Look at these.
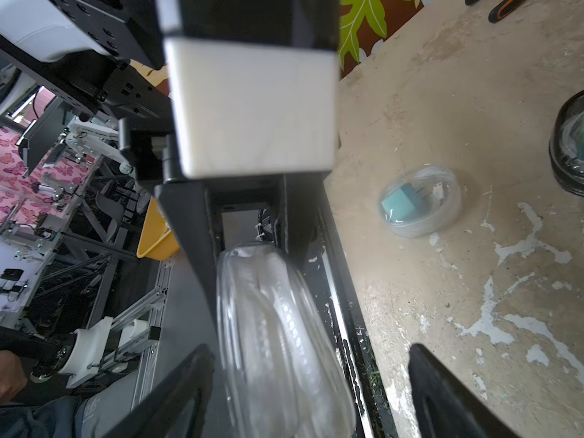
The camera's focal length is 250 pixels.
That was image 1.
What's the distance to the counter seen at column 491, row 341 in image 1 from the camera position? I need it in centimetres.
23.5cm
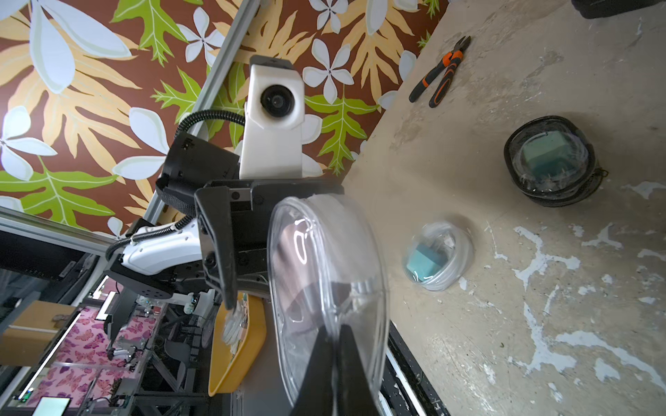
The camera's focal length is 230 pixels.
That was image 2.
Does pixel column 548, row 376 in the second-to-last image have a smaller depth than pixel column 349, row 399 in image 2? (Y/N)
N
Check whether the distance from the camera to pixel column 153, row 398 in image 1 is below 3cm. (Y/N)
N
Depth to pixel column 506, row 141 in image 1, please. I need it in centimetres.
29.6cm
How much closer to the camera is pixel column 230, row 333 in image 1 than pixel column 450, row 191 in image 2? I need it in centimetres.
31.6cm
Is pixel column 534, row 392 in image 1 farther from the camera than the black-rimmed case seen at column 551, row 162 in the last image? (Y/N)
N
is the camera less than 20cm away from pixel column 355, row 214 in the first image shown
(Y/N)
N
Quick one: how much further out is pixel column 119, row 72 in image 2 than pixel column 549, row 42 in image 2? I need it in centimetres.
12.5cm
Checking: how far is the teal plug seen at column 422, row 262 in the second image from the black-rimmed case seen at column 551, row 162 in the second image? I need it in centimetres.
19.3cm
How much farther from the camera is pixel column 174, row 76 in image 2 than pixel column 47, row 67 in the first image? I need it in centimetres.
23.5cm
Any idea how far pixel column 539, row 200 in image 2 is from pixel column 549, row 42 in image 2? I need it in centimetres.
26.1cm
